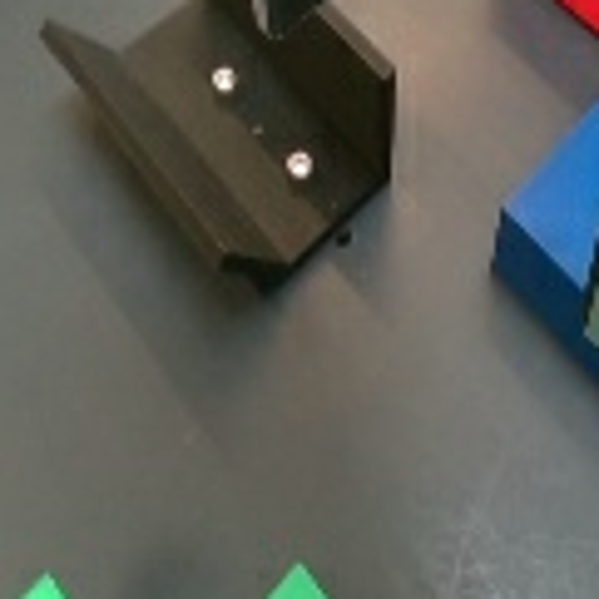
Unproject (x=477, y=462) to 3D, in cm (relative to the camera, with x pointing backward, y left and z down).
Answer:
(-27.3, -6.4, 4.4)

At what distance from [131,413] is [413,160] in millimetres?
140

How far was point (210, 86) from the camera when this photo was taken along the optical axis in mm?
350

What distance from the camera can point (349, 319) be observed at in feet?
0.992

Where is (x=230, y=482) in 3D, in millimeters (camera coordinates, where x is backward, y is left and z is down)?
(-279, 24, 49)

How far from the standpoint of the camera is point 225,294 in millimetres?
311

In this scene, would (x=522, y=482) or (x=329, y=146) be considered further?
(x=329, y=146)

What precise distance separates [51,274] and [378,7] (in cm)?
17.7

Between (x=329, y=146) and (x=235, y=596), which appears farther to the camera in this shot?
(x=329, y=146)

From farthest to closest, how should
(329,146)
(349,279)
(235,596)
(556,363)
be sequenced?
(329,146) > (349,279) > (556,363) > (235,596)

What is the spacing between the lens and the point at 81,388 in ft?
0.980

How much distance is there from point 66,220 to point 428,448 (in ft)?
0.540

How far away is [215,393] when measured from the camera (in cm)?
29.3

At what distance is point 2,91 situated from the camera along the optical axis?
0.365 metres

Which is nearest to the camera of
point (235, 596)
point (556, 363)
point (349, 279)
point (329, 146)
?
point (235, 596)

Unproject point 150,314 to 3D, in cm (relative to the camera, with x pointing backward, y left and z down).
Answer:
(-31.0, 5.7, 0.4)

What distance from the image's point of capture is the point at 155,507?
0.909 ft

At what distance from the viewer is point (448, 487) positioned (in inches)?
10.65

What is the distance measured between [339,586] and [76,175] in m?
0.175

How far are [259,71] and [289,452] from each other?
13.9 centimetres

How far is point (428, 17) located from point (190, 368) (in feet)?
0.574

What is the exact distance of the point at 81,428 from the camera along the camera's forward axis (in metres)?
0.292

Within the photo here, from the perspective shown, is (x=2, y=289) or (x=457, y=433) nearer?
(x=457, y=433)
